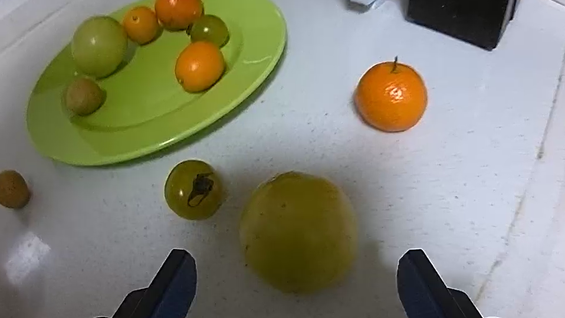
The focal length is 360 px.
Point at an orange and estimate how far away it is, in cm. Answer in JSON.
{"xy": [390, 95], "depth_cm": 18.9}
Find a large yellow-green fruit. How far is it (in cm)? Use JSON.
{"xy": [298, 239], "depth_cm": 12.6}
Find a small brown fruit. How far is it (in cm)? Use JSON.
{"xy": [12, 188], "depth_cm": 18.6}
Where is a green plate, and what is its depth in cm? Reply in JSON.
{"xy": [149, 133], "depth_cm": 20.7}
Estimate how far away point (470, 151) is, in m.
0.196
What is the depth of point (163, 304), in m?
0.084
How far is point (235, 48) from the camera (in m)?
0.265
